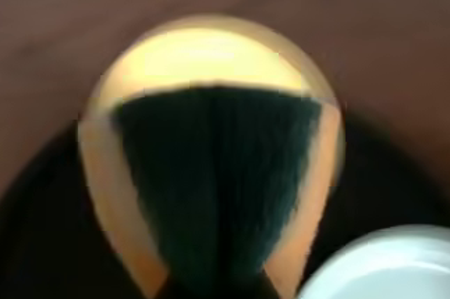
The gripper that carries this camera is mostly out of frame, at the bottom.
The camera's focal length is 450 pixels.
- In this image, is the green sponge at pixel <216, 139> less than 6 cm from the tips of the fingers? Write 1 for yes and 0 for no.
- 1
